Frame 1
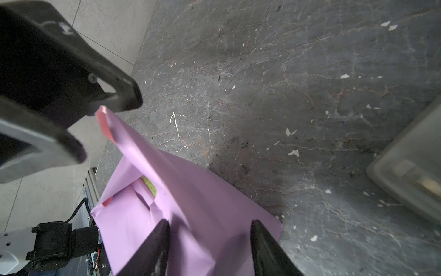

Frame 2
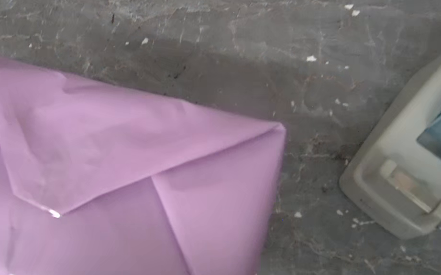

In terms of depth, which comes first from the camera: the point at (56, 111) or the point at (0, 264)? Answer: point at (0, 264)
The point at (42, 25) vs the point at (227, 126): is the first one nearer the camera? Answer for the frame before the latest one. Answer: yep
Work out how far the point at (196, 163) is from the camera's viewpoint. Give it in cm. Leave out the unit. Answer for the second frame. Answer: 10.5
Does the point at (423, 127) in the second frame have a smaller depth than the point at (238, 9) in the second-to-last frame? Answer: yep
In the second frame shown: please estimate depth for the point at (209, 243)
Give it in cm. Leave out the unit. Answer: 9.6
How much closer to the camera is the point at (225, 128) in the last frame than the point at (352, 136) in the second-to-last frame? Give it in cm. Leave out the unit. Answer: 3.4
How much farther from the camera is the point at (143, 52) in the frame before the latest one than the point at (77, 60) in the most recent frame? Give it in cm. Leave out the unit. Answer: 25.8
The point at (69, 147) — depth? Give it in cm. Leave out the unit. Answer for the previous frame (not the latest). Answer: 6.3
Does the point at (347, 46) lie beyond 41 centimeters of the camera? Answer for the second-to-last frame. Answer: nope
